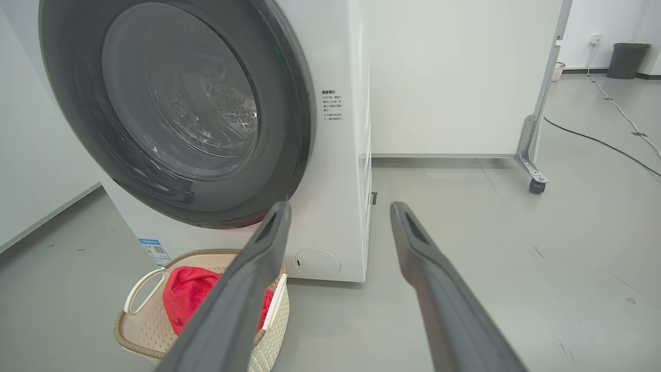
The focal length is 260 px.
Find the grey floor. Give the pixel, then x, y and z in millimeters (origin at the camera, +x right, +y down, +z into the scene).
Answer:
(491, 233), at (483, 142, 749)

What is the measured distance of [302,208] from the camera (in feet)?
1.650

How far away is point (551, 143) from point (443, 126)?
69.6 cm

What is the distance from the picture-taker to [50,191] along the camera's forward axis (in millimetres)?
966

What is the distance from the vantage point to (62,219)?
1.075 metres

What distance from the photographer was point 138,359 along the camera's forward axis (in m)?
0.506

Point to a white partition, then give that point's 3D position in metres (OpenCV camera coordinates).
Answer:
(455, 77), at (0.428, -0.374, 0.898)

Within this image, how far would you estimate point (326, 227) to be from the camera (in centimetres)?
51.9

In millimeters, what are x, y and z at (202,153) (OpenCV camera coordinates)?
(-264, -66, 524)

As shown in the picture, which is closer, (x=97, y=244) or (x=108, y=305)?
(x=108, y=305)

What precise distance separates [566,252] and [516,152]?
0.470 m

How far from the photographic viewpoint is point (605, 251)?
639 millimetres

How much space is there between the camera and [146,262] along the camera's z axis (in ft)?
2.548

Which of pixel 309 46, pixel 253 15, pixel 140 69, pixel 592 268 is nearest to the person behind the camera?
pixel 253 15

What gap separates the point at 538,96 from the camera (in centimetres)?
87.8

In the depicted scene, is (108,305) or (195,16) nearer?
(195,16)

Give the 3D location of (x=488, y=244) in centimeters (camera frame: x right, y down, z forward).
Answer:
(45.0, 16.6, 71.0)

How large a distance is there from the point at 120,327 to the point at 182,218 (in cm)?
21.7

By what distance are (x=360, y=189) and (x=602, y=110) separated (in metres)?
2.068

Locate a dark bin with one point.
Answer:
(628, 61)
